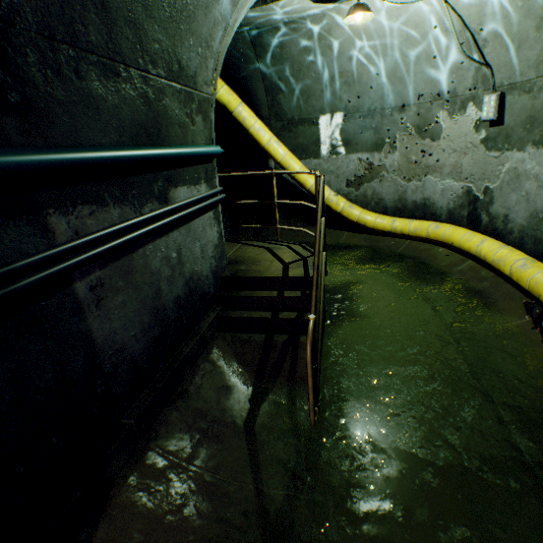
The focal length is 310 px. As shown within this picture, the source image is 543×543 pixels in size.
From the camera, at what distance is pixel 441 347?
13.3 ft

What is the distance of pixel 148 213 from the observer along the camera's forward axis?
104 inches

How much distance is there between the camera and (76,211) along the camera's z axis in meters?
2.05

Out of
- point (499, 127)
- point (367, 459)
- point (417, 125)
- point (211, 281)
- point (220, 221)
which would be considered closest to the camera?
point (367, 459)

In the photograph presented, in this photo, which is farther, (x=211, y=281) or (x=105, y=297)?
(x=211, y=281)

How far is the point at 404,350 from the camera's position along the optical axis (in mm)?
4068

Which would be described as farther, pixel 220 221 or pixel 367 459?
pixel 220 221

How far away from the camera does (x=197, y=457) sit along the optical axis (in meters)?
2.59

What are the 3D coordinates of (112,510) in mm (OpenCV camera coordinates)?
(-1029, 1549, 2100)

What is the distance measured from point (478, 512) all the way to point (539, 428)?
3.30 feet

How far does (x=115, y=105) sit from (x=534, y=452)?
4.22 meters

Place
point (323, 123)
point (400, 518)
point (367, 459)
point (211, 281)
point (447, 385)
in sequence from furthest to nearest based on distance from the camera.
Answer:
1. point (323, 123)
2. point (211, 281)
3. point (447, 385)
4. point (367, 459)
5. point (400, 518)

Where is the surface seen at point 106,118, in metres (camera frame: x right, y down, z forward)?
(-1.15, -1.07, 2.24)

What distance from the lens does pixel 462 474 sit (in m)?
2.52

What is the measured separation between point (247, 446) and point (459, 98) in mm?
6580

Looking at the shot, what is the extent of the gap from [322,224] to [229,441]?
2.53 m

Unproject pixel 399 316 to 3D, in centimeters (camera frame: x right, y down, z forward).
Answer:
(202, 70, 487)

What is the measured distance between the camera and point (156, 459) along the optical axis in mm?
2456

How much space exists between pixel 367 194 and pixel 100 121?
270 inches

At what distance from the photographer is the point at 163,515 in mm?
2183

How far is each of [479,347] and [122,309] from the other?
13.0ft

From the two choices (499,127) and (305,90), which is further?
(305,90)

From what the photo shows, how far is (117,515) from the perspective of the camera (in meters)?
2.08
